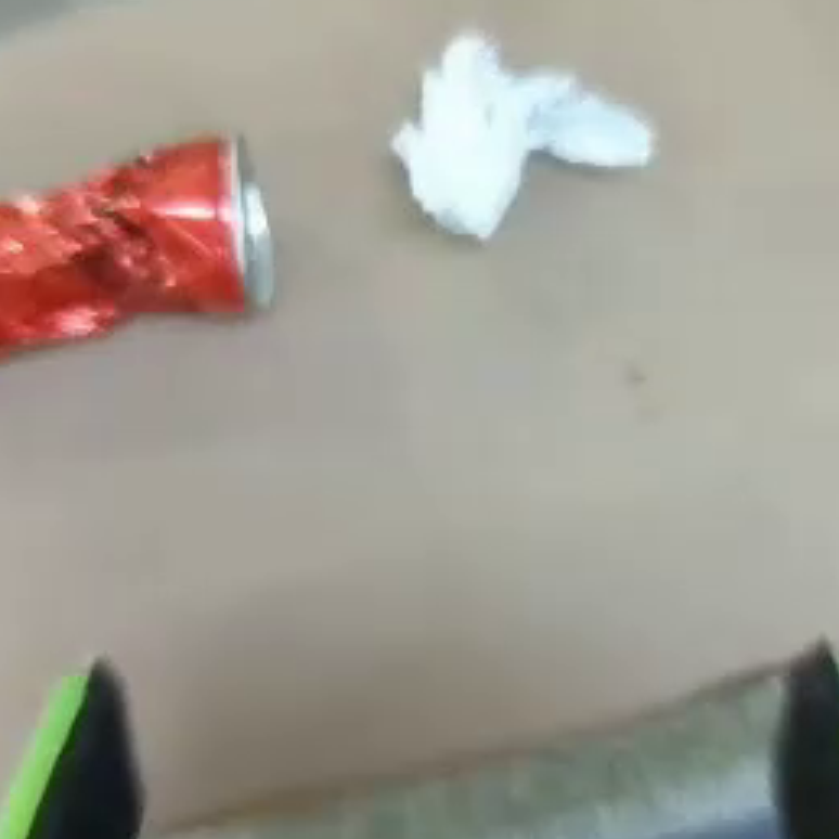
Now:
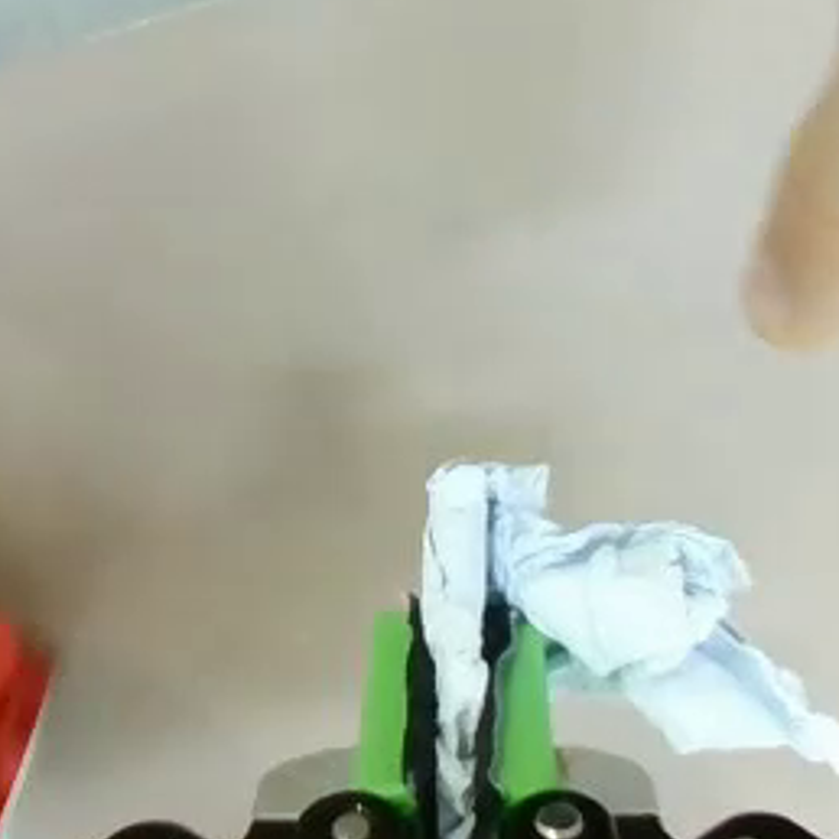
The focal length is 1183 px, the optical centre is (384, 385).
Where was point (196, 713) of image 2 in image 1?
[371, 266]
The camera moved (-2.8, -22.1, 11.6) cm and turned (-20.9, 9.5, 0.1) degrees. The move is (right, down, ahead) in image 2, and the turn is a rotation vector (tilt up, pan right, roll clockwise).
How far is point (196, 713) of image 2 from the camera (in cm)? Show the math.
In image 1: (371, 266)
Lens distortion: too large to triangulate
Estimated depth: about 20.5 cm
